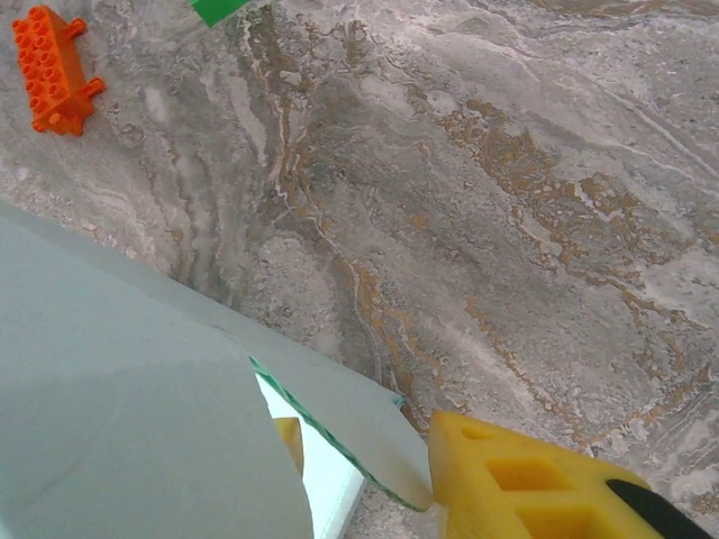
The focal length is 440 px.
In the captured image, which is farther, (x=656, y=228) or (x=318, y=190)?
(x=318, y=190)

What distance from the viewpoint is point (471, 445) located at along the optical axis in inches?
2.96

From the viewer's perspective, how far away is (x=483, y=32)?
0.230 meters

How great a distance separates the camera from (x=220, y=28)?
0.287 metres

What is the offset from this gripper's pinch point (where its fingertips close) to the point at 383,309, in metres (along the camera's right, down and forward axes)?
(0.010, -0.017, 0.115)

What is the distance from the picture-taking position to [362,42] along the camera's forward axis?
0.251 m

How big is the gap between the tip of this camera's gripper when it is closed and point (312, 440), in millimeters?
118

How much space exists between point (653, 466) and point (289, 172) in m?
0.213

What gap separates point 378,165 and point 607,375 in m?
0.143

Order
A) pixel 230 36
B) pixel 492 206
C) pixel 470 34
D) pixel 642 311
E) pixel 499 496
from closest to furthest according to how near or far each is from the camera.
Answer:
pixel 499 496
pixel 642 311
pixel 492 206
pixel 470 34
pixel 230 36

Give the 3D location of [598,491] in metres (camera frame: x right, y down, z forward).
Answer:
(0.033, 0.031, 0.061)

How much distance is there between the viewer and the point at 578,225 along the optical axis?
193mm

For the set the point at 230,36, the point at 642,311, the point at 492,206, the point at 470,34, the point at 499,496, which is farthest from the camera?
the point at 230,36

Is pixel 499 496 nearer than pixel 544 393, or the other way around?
pixel 499 496

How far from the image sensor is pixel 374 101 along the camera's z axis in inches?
9.39

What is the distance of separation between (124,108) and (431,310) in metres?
0.250

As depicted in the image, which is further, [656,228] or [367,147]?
[367,147]

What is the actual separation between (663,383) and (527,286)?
0.205ft

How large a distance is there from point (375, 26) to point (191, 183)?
0.142 m

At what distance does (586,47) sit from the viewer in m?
0.211

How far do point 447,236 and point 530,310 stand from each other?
0.050m

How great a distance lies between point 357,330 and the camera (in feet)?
0.688

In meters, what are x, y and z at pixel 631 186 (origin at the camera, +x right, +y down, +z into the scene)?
(0.118, -0.036, 0.190)

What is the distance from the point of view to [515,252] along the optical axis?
0.198m

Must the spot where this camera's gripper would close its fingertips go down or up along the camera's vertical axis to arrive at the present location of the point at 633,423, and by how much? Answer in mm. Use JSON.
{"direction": "down", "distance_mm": 24}

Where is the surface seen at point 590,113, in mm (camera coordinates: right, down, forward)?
(107, -73, 203)

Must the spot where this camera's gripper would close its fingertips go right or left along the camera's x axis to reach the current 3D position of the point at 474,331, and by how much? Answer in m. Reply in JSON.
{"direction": "right", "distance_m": 0.049}
